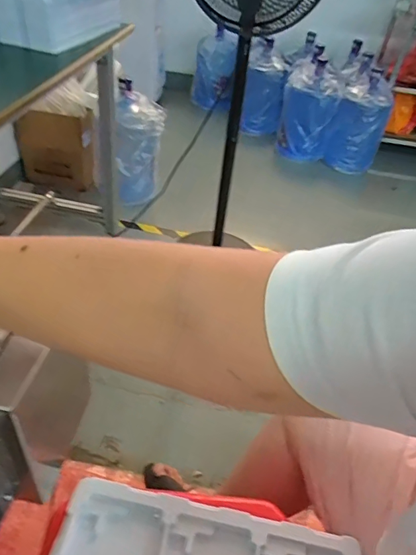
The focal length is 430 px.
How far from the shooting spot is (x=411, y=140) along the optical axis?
2.286 meters

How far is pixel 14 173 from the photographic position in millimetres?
1896

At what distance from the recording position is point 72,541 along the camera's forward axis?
1.482 feet

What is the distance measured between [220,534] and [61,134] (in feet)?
5.456

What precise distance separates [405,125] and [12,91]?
1898 millimetres

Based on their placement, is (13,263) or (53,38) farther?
(53,38)

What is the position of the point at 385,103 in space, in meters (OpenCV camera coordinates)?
(0.832, -0.815, 2.054)

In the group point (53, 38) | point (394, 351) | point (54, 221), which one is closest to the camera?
point (394, 351)

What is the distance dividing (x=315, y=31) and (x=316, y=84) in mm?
449

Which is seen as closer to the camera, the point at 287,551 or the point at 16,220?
the point at 287,551

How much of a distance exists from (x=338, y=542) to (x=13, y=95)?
1.161 meters

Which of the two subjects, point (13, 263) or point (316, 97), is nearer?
point (13, 263)

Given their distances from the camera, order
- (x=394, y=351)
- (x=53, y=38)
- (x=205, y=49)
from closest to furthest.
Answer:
(x=394, y=351)
(x=53, y=38)
(x=205, y=49)

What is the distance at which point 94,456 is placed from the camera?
1.024m

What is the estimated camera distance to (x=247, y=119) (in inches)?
92.71

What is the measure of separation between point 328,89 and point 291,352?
2.214 meters

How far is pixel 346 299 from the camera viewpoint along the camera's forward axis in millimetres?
192

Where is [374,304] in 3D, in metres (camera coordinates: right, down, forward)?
(0.069, 0.011, 0.183)

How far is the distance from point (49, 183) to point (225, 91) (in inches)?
53.54

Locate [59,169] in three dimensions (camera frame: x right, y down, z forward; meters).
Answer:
(-0.639, -0.465, 1.846)

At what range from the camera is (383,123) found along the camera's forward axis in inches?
84.82

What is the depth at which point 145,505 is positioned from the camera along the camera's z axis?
1.572ft

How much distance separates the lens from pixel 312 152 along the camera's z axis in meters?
2.226
